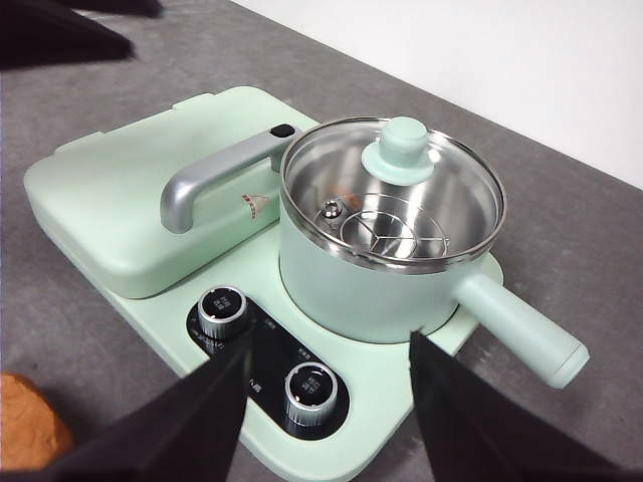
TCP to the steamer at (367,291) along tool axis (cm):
14.9
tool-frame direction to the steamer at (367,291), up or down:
down
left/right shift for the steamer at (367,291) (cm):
2.3 right
